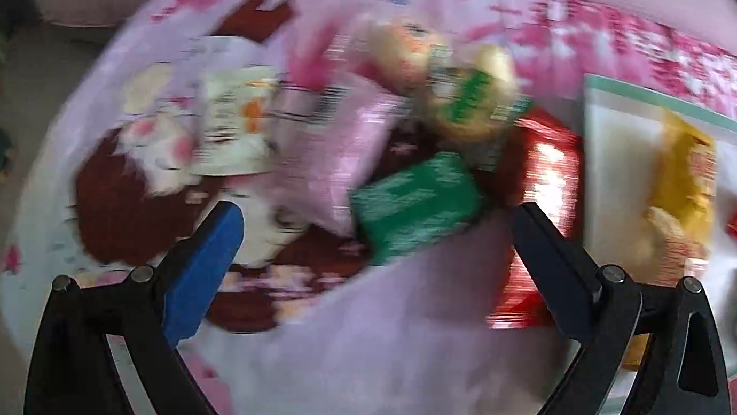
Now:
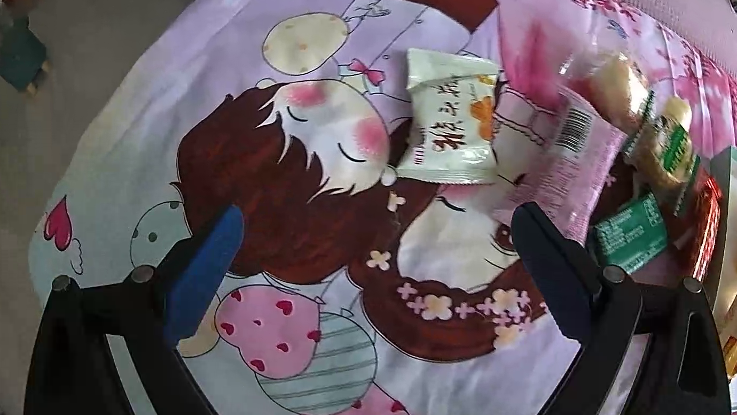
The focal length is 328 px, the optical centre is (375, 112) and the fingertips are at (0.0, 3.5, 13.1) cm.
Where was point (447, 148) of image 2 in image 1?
[224, 146]
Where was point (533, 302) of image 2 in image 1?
[316, 278]
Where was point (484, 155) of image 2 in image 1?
[253, 147]
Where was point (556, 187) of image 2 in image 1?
[298, 161]
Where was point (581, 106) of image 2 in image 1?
[345, 82]
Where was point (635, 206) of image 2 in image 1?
[421, 168]
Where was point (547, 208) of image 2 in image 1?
[290, 183]
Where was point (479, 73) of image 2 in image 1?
[253, 79]
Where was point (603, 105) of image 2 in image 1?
[382, 76]
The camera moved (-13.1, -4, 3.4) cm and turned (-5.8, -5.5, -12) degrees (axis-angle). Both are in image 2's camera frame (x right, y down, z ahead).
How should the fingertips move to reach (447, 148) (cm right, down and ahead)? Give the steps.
Same point in image 1: (224, 146)
Lens distortion: too large to triangulate
Depth by eye ≈ 18.9 cm
Right of the camera = (x − centre x) × depth / focal length = (447 − 375) × 18.9 / 328 = 4.1 cm
Down from the camera = (y − centre y) × depth / focal length = (148 − 112) × 18.9 / 328 = 2.1 cm
From the fingertips = (right, down, depth) − fingertips = (4.1, 2.1, 18.9) − (0.0, 3.5, 13.1) = (4.1, -1.4, 5.8) cm
Between the fingers? no
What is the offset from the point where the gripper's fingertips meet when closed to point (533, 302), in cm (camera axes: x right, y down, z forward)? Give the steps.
Same point in image 1: (316, 278)
Lens distortion: too large to triangulate
Depth by eye ≈ 15.5 cm
Right of the camera ≈ 9.5 cm
Down from the camera ≈ 11.4 cm
From the fingertips = (right, down, depth) − fingertips = (9.5, 11.4, 15.5) − (0.0, 3.5, 13.1) = (9.5, 7.9, 2.4) cm
Between the fingers? no
